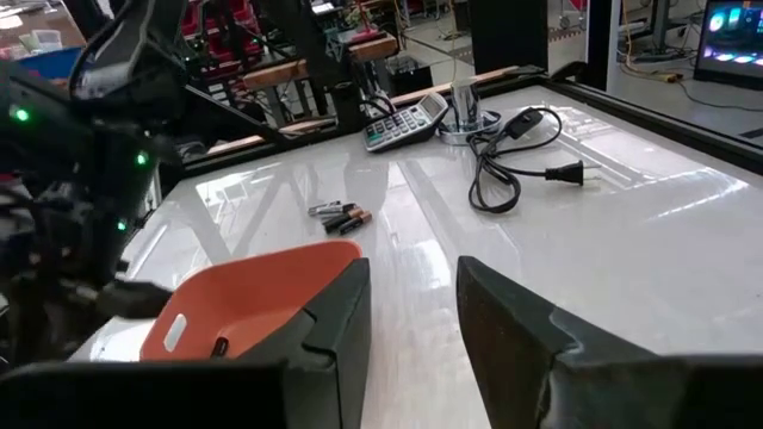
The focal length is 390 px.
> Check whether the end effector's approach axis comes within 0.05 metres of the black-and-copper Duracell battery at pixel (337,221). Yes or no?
No.
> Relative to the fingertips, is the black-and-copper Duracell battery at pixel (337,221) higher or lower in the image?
Higher.
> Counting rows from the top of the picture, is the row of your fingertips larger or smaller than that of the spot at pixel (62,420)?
Smaller.
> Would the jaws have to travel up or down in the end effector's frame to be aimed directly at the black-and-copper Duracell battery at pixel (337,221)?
Down.
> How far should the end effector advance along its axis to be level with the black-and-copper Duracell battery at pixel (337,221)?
312 millimetres.
